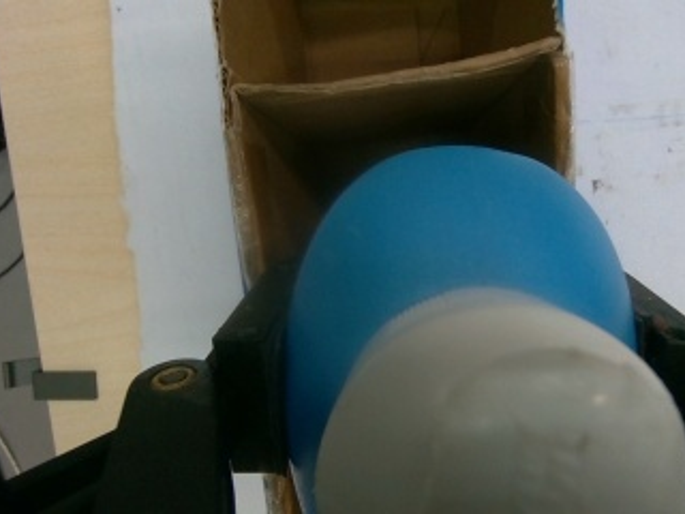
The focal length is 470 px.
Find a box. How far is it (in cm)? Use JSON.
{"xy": [364, 80], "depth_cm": 13.3}
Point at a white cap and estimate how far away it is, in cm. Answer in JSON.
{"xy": [506, 414], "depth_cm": 4.7}
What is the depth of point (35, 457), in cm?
103.1
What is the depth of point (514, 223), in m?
0.07
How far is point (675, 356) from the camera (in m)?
0.07
